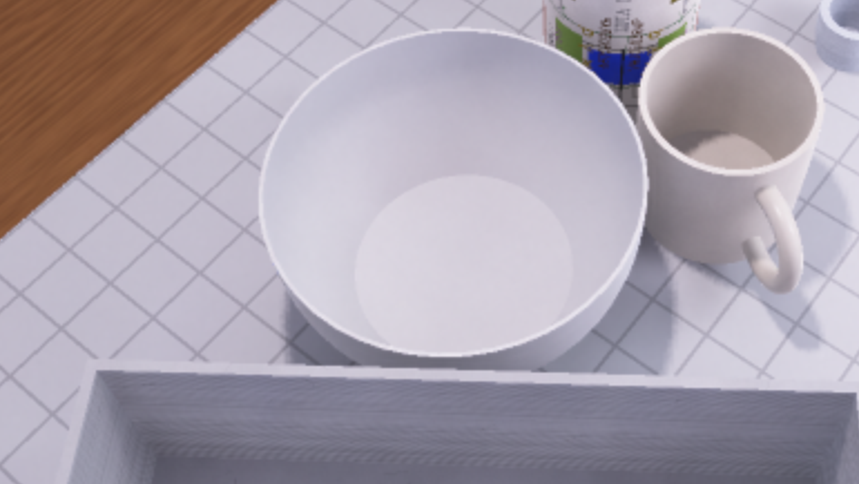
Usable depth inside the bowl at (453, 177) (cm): 7.4 centimetres
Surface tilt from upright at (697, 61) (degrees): 0 degrees
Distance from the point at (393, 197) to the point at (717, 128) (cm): 16.1 centimetres
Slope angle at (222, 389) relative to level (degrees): 90 degrees
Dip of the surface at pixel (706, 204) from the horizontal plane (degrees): 89 degrees
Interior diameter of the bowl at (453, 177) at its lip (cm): 15.5 centimetres
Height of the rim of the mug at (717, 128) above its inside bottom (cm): 7.3 centimetres
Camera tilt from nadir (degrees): 30 degrees
